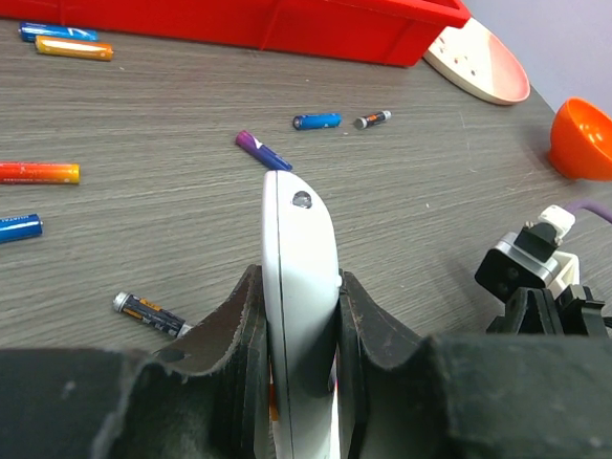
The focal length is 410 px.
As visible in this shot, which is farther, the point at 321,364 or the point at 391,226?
the point at 391,226

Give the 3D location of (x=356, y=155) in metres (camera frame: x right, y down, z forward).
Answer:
(0.042, -0.060, 0.335)

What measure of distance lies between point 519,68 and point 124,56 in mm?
532

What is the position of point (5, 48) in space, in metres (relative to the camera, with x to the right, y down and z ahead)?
(-0.181, -0.109, 0.249)

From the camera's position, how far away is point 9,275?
18.4cm

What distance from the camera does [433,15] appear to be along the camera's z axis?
374 mm

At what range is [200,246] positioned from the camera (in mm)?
232

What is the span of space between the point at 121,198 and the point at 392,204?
19.3cm

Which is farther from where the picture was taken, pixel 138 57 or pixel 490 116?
pixel 490 116

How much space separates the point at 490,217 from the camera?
0.37 m

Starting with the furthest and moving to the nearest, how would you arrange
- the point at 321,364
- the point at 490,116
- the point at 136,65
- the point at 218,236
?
the point at 490,116 > the point at 136,65 > the point at 218,236 > the point at 321,364

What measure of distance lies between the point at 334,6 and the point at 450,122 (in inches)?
7.00

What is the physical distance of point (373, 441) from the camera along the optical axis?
6.1cm

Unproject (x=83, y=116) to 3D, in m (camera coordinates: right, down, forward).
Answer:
(-0.133, -0.067, 0.246)

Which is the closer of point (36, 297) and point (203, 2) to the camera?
point (36, 297)

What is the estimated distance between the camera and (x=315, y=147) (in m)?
0.32

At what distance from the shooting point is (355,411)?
0.08 meters

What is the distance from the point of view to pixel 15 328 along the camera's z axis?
17.4 cm

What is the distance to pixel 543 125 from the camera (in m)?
0.54

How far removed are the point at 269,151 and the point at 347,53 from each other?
17.6cm

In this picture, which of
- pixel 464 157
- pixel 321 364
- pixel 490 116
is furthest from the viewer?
pixel 490 116

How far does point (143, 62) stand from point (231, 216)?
5.35 inches

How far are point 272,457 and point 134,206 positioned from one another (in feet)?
0.48
